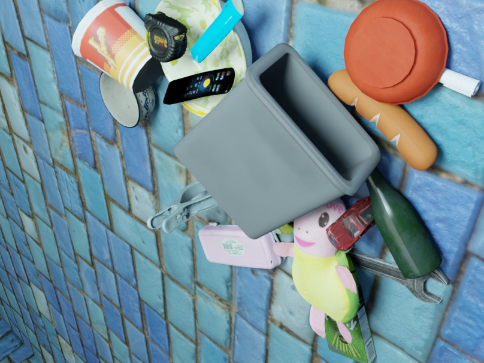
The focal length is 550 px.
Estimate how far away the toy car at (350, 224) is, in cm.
74.9
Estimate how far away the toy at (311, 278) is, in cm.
82.3
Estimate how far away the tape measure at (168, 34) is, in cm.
79.8
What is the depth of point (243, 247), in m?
0.999
